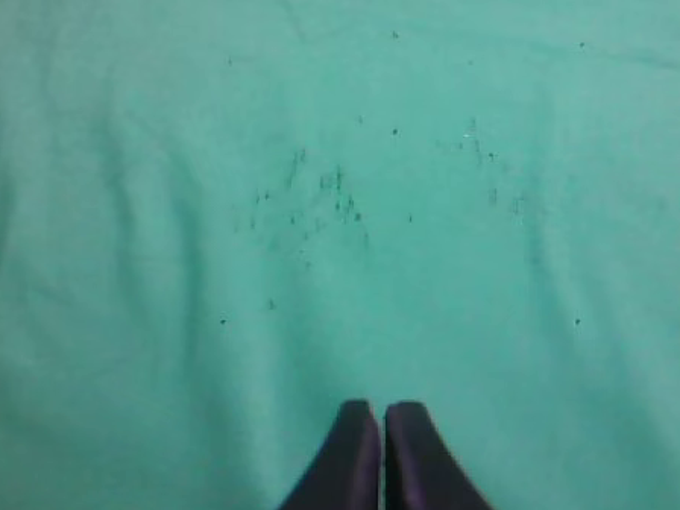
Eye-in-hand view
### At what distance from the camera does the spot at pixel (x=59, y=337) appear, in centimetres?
~31.3 centimetres.

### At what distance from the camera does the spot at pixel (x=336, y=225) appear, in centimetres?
~31.6 centimetres.

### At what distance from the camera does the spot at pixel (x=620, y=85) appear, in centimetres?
~32.3 centimetres.

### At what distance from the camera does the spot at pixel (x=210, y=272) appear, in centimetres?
~31.5 centimetres.

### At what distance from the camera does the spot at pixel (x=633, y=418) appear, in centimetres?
~26.5 centimetres.

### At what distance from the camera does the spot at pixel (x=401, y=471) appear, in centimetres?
~9.3 centimetres.

